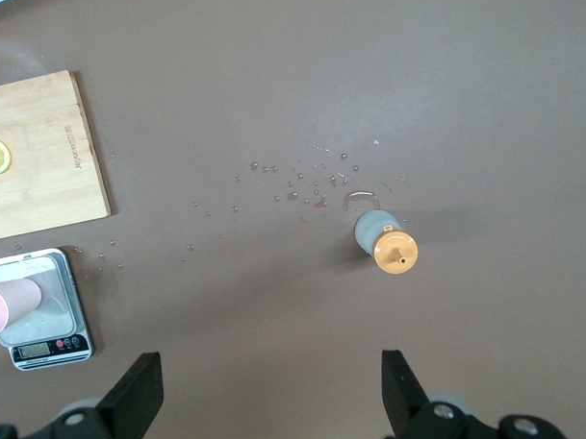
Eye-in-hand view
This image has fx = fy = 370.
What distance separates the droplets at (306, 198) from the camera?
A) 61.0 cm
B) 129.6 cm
A)
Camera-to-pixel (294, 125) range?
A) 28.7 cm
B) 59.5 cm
B)
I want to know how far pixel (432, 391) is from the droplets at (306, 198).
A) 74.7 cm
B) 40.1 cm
B)
